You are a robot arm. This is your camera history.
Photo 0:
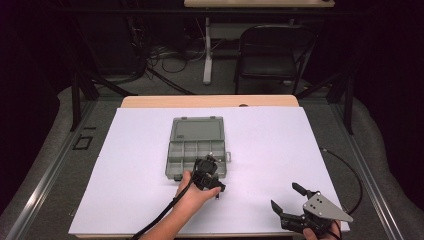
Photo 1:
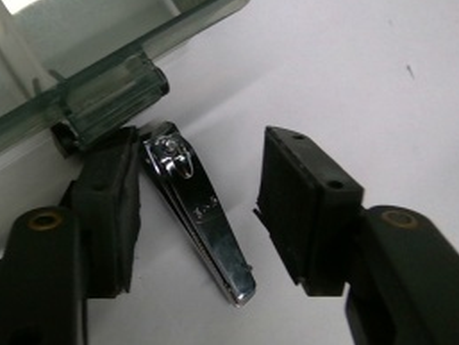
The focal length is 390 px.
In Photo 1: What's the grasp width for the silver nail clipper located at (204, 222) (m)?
0.012 meters
